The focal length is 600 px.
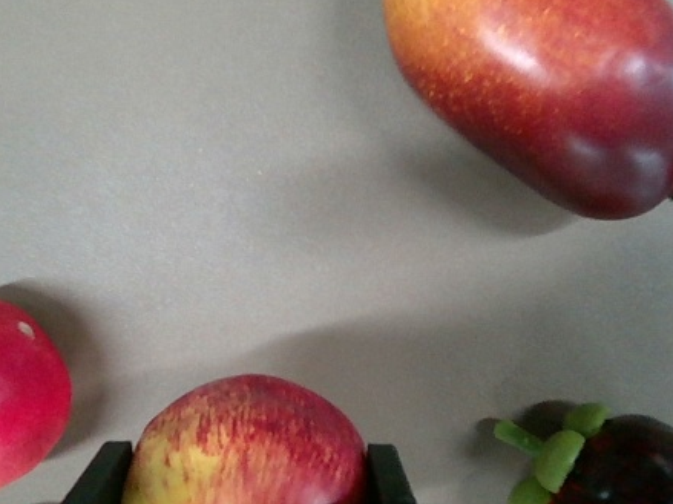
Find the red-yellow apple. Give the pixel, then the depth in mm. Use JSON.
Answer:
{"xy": [241, 498], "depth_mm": 129}

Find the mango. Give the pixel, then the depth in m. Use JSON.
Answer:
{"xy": [540, 45], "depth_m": 0.175}

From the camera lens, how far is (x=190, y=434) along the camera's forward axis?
13.8cm

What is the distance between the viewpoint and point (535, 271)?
235 mm

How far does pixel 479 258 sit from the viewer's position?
0.770ft

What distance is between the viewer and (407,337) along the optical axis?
237mm

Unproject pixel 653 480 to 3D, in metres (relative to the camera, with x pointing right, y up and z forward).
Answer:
(0.099, -0.072, 0.193)

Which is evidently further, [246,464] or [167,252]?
[167,252]

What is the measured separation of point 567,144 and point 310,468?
0.119 m

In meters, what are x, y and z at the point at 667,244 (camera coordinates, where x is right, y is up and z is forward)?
(0.124, 0.003, 0.234)

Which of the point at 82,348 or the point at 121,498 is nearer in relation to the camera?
the point at 121,498

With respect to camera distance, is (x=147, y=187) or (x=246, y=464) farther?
(x=147, y=187)

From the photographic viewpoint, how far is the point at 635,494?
0.629ft

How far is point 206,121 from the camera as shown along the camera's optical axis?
231mm

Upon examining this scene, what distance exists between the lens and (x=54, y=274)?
0.236 metres

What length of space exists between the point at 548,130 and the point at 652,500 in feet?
0.389

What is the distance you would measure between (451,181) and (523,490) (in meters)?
0.117

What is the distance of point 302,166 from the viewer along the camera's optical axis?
0.232 m

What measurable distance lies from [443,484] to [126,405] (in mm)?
134
